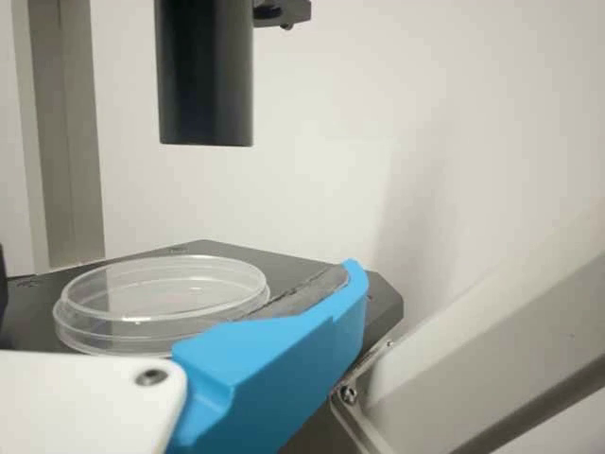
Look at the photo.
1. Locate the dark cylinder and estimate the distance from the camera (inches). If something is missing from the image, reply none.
(205, 71), 7.2in
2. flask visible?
no
